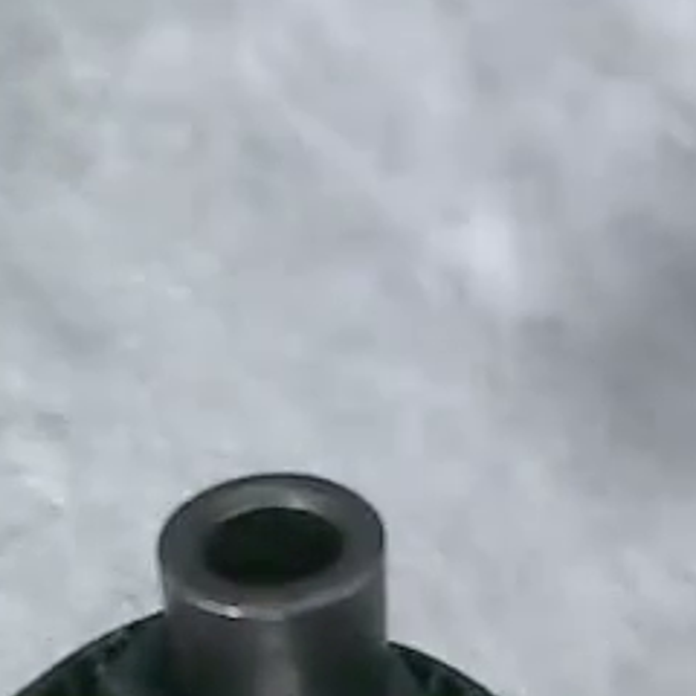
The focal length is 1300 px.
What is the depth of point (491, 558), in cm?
20.8
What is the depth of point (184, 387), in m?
0.195
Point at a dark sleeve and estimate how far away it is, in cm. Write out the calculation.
Location: (274, 688)
Edges: (185, 690), (387, 680)
Size in pixels = sqrt((387 - 185)**2 + (690 - 680)**2) = 202 px
Actual size ~ 1.9 cm
Depth = focal length * actual size / size in pixels = 1300 * 1.9 / 202 = 12.2 cm
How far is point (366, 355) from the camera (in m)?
0.192
